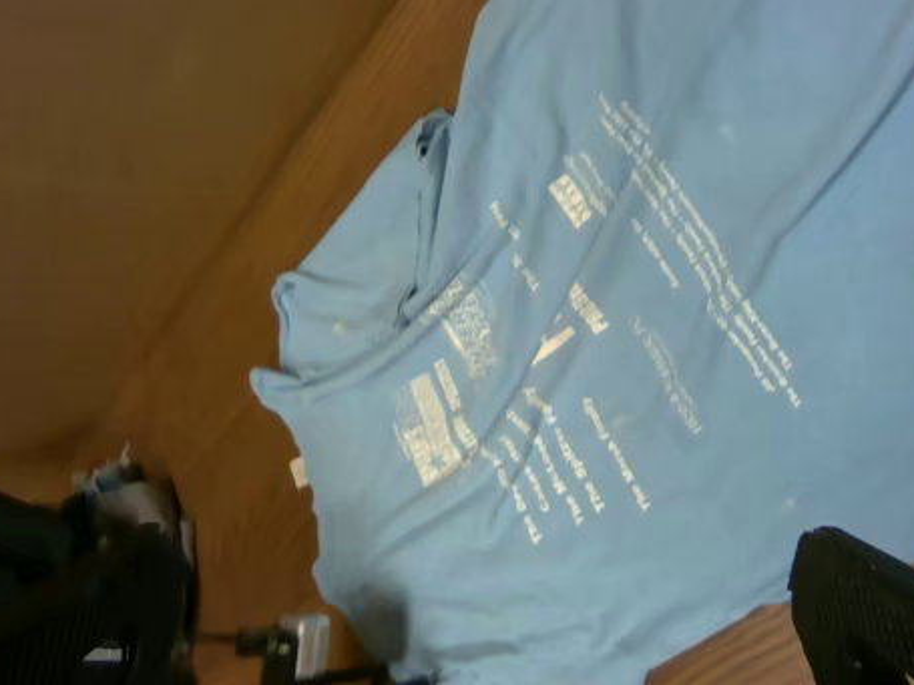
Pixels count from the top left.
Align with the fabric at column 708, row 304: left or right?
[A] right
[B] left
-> [A]
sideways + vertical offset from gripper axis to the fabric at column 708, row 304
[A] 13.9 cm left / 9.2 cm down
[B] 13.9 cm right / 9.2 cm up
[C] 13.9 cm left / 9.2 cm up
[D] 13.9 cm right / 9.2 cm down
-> [D]
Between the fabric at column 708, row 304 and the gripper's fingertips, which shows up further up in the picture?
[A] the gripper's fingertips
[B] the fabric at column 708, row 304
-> [B]
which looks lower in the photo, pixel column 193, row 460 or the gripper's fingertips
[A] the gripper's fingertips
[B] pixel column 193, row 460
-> [A]
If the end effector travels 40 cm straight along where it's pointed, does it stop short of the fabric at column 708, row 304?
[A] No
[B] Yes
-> [A]
